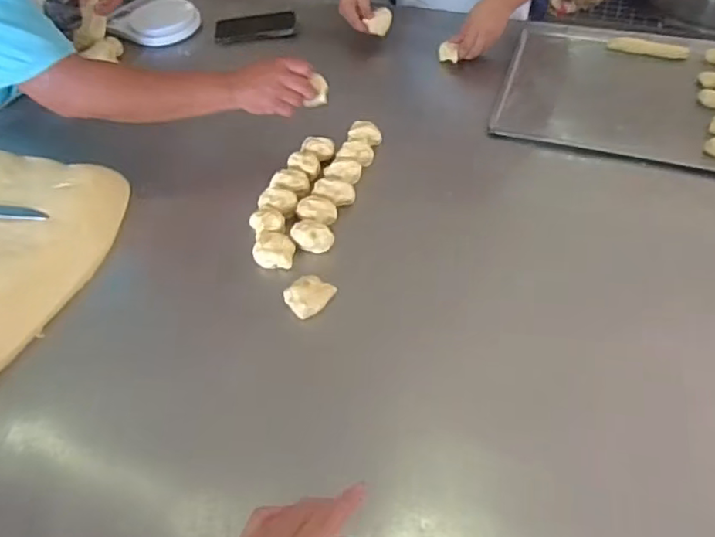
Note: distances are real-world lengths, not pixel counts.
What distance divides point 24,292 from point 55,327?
61 millimetres

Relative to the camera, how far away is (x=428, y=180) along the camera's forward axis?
89.0 centimetres

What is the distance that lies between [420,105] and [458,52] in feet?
0.464

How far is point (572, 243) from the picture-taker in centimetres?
79.6

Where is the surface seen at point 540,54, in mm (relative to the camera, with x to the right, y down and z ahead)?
(343, -401, 1071)

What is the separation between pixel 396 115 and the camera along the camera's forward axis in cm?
101.4

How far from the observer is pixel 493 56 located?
1073 mm

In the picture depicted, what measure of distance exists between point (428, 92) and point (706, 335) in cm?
59.2

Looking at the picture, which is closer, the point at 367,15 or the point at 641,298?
the point at 641,298

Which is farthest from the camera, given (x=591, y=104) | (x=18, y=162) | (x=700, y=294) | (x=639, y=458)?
(x=591, y=104)

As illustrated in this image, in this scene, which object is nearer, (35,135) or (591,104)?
(591,104)

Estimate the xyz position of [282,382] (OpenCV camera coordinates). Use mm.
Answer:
(-89, 134, 728)

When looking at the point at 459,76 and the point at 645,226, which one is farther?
the point at 459,76

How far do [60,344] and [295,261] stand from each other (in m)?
0.312

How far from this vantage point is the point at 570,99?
3.263ft

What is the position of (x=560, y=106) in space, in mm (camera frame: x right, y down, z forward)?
(347, -278, 985)

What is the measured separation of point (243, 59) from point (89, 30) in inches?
11.54

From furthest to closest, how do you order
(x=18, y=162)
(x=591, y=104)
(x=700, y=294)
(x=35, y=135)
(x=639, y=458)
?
(x=35, y=135) > (x=591, y=104) > (x=18, y=162) > (x=700, y=294) > (x=639, y=458)

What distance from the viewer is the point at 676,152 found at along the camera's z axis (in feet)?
2.965

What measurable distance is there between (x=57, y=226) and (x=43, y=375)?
0.695 ft

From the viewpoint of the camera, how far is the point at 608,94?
100.7 centimetres

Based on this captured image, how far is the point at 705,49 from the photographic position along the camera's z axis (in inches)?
41.21

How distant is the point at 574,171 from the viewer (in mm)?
874
